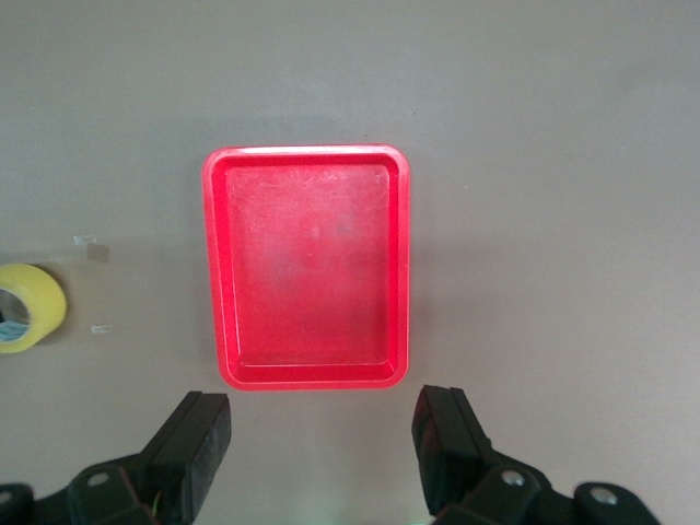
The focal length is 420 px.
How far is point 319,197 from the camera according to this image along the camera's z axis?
0.568 m

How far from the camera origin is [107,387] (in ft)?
2.061

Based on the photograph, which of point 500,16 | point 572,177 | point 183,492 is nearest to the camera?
point 183,492

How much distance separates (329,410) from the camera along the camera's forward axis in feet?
2.083

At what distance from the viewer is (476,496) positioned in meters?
0.146

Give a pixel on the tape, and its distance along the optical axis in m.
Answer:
(26, 307), 0.539 m

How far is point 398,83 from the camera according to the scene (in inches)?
21.26

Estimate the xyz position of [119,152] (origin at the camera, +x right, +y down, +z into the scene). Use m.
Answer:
(-0.309, -0.148, 0.558)

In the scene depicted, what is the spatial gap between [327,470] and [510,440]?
0.286 meters

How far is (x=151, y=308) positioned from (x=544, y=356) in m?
0.573

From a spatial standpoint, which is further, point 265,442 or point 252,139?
point 265,442

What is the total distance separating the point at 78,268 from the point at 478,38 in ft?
2.036

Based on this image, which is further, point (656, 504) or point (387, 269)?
point (656, 504)

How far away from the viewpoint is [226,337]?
58.5 centimetres

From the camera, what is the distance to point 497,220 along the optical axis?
576 millimetres

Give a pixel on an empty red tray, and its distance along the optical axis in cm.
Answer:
(312, 264), 58.7 cm

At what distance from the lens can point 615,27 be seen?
52.6 centimetres

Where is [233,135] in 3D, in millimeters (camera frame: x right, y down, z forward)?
(-156, -169, 553)

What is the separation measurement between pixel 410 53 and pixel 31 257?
0.587 meters
